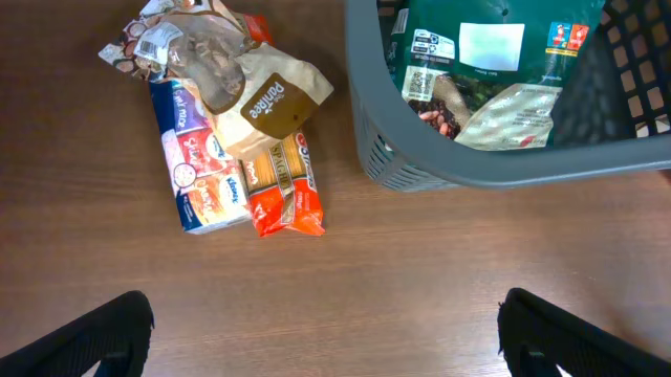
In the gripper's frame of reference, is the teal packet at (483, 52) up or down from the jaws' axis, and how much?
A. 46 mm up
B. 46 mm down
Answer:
A.
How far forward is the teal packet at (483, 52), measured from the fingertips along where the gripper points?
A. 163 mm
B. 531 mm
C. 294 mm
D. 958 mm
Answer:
C.
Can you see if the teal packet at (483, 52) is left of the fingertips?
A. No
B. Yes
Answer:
A.
